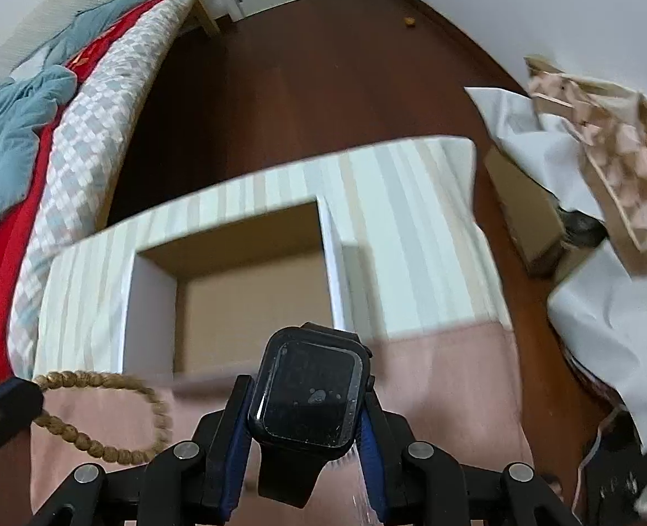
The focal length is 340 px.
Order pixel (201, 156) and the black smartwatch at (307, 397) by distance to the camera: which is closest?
The black smartwatch at (307, 397)

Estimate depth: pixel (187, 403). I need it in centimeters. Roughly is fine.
Approx. 28 centimeters

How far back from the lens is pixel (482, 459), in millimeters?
Approx. 203 millimeters

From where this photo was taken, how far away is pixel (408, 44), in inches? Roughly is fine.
Approx. 47 inches

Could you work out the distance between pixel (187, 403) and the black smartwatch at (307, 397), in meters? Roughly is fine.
Approx. 0.24 meters

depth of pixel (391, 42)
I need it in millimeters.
Approx. 1223 millimeters

